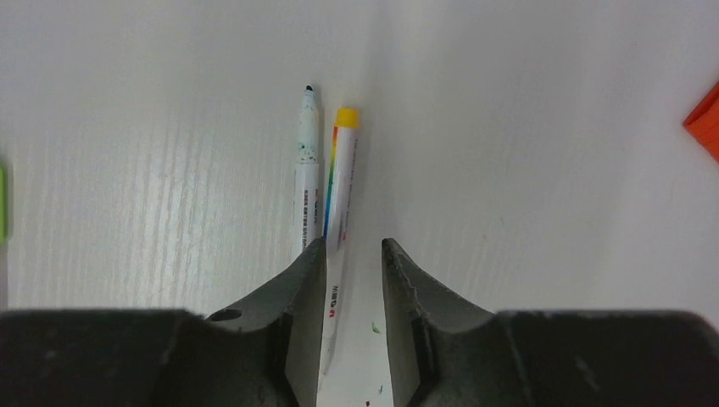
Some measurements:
Quick one: depth of point column 568, row 136? Measure in cm. A rough figure will do. Use a full sentence.
Seen from the camera, point column 568, row 136 lies at a depth of 17 centimetres.
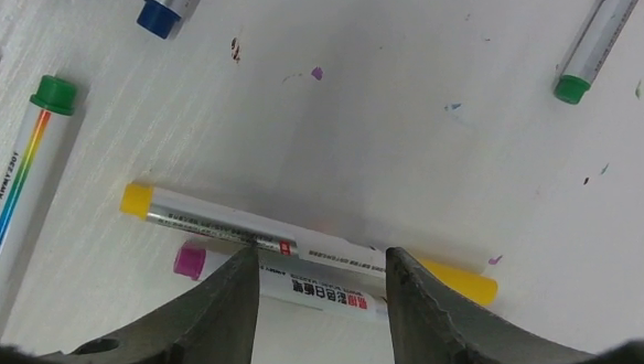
Quick one: depth of point column 571, row 268? Measure in cm. A rough figure will do. Use a full sentence.
Seen from the camera, point column 571, row 268 lies at a depth of 21 centimetres.
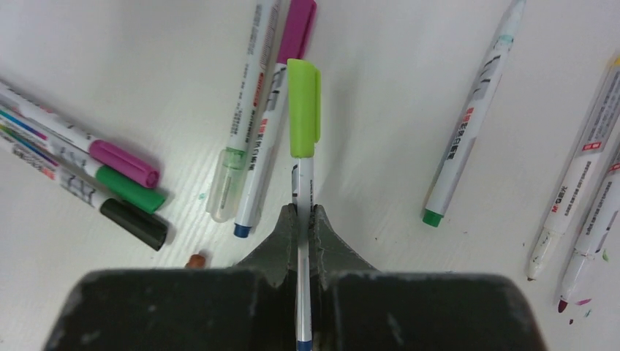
Quick one: depth of point column 487, row 39? Measure in cm. A rough figure will do. Use a full sentence.
Seen from the camera, point column 487, row 39 lies at a depth of 17 centimetres.
